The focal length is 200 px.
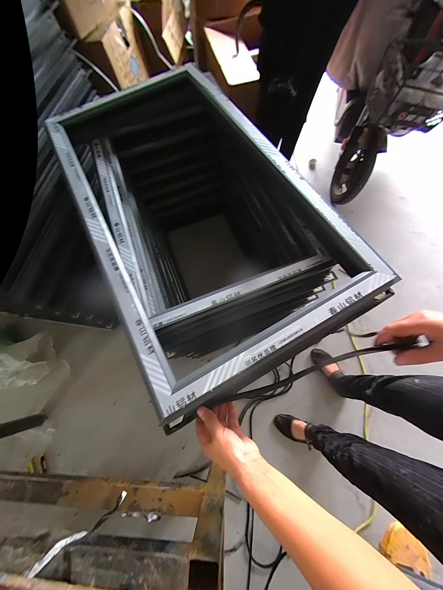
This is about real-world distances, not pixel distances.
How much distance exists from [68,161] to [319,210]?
0.626 meters

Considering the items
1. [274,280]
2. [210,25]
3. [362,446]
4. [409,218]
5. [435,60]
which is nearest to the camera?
[274,280]

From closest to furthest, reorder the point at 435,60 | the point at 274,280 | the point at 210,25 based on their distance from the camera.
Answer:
1. the point at 274,280
2. the point at 435,60
3. the point at 210,25

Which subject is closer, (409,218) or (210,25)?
(210,25)

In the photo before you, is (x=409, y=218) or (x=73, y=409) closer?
(x=73, y=409)

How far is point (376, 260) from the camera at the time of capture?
1.273 feet

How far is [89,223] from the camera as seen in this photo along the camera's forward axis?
17.78 inches

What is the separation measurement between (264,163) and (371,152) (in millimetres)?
1038

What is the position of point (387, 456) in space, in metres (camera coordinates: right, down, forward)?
(0.422, 0.410, 0.517)

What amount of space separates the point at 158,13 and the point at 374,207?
1586 mm

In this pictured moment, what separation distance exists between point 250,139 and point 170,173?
70.1cm

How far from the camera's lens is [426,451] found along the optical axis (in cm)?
83.9

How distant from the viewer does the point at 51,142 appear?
1.753ft

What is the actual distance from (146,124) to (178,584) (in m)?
1.334

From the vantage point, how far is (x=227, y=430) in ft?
1.137

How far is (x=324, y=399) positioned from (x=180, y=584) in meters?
0.939

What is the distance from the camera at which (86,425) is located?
1039 millimetres

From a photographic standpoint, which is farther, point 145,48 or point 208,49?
point 208,49

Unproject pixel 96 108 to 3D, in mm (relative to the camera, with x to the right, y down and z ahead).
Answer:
(-399, -597, 648)

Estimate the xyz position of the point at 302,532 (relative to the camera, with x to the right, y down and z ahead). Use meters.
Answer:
(0.099, 0.289, 0.250)

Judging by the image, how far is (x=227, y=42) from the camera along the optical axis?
1179mm

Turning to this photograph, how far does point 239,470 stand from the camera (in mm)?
296

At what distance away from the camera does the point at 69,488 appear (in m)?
0.493
